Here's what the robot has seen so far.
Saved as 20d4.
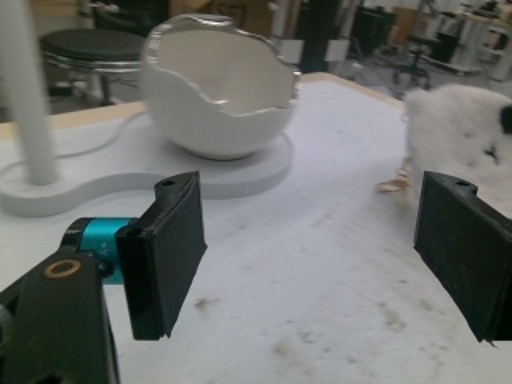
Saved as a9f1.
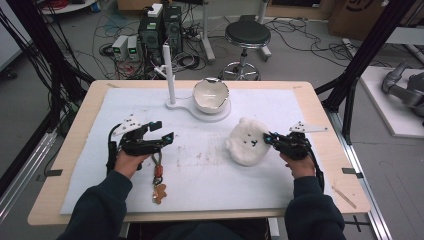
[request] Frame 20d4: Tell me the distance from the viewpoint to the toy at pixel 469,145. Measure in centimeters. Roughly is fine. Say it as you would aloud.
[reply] Twenty-nine centimetres
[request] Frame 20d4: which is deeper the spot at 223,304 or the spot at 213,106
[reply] The spot at 213,106
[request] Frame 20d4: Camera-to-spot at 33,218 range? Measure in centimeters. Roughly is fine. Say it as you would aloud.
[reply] Twenty-four centimetres
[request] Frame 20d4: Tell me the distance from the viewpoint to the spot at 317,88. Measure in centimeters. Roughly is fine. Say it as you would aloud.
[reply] Fifty-nine centimetres
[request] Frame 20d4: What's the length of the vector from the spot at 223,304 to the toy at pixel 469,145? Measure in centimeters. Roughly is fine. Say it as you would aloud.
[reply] Twenty-five centimetres
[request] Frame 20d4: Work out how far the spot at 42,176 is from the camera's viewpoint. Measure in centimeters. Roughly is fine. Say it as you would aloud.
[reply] Twenty-five centimetres
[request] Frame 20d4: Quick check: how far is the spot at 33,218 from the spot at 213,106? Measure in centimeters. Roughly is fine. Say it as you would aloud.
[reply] Fourteen centimetres
